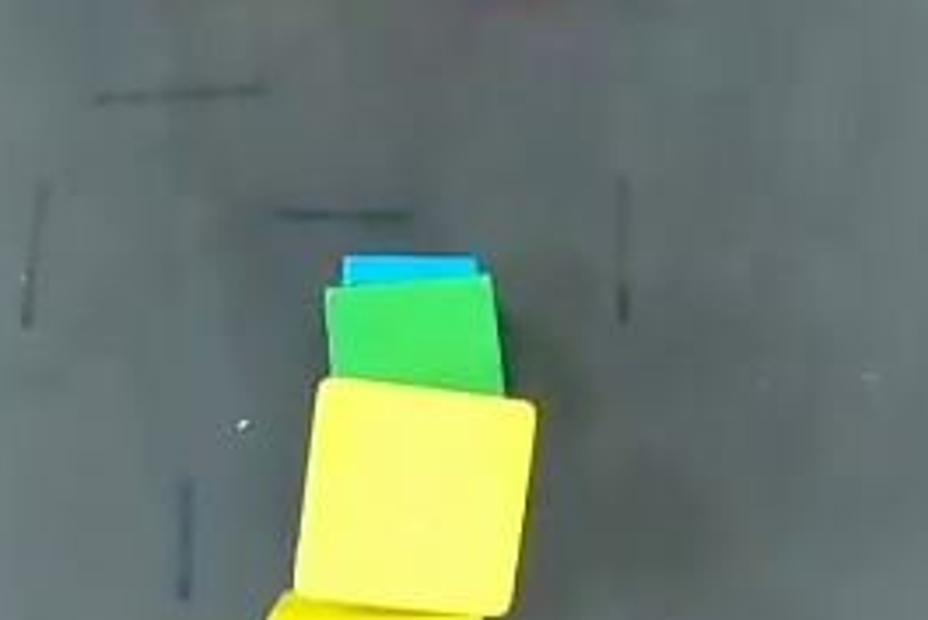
<question>I'm about to grab the block at (418, 474). How wide is it?</question>
<answer>About 1.2 in.</answer>
